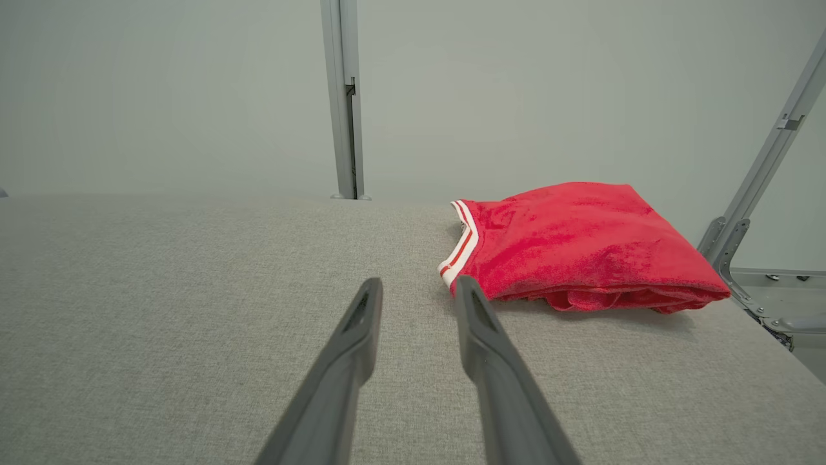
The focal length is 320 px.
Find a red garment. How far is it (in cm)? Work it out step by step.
Location: (569, 244)
Endpoints: (457, 244), (694, 249)
Apparent size = √((694 − 457)² + (249 − 244)²) = 237 px
Actual size ≈ 19.1 cm
Distance = focal length × actual size / apparent size = 320 × 19.1 / 237 = 25.8 cm
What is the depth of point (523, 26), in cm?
62.0
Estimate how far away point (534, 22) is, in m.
0.616
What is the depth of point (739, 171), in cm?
74.3
